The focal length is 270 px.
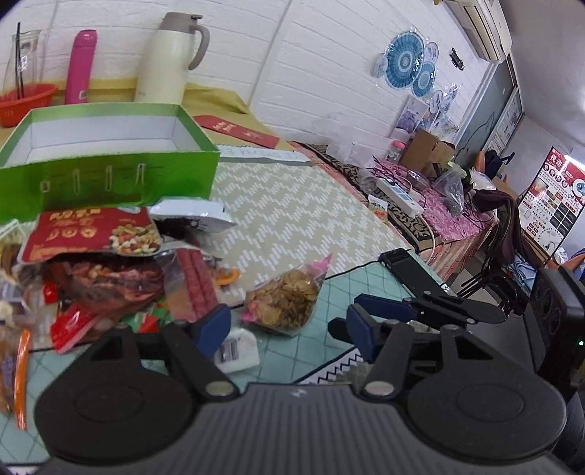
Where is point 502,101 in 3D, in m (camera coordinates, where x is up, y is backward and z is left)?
(1.485, -1.966, -2.110)

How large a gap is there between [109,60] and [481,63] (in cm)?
224.3

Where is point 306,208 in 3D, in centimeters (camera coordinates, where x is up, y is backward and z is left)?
(5.4, -42.1, -0.8)

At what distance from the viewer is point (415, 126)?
142.4cm

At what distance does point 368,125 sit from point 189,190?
1141 mm

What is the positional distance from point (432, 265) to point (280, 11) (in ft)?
3.27

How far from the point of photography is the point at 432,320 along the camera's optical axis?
21.1 centimetres

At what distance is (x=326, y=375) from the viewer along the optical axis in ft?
0.69

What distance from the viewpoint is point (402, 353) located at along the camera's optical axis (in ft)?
0.25

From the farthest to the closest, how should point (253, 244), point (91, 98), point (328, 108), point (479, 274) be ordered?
point (479, 274)
point (328, 108)
point (91, 98)
point (253, 244)

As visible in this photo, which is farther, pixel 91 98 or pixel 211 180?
pixel 91 98

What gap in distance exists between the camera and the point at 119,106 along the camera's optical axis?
0.33 m

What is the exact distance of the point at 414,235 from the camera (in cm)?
72.1

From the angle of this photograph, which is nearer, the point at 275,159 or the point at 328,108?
the point at 275,159

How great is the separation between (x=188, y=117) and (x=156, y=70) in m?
0.29

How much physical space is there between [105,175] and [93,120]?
0.21 metres

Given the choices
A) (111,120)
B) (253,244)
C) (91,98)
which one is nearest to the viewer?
(253,244)

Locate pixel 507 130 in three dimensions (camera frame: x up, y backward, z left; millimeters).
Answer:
(1434, -2500, -2629)

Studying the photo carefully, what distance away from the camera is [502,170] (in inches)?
85.30

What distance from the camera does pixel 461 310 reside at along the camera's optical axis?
21.0 centimetres

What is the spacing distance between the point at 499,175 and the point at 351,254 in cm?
273.2

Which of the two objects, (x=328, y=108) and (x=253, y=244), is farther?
(x=328, y=108)

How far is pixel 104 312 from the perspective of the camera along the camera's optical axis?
0.14m
